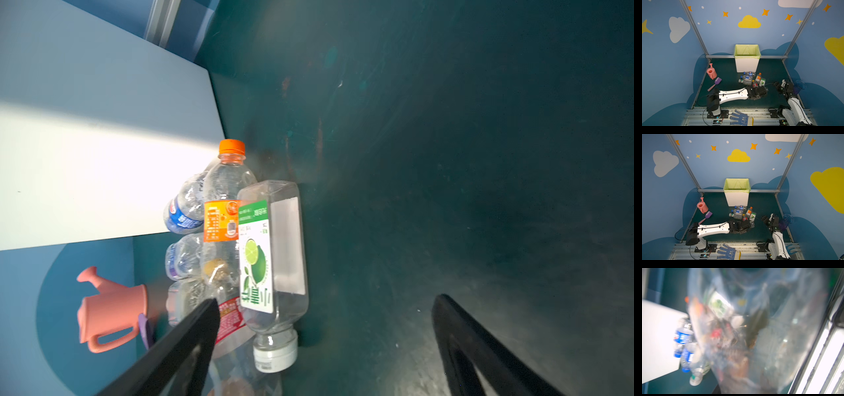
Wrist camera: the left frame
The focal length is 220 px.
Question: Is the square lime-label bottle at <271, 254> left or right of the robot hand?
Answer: Left

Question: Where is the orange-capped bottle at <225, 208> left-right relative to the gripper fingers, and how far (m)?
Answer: Left 0.099 m

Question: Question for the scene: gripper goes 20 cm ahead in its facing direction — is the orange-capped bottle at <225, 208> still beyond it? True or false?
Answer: False

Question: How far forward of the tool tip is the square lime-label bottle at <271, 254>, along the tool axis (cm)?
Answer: 8.9 cm

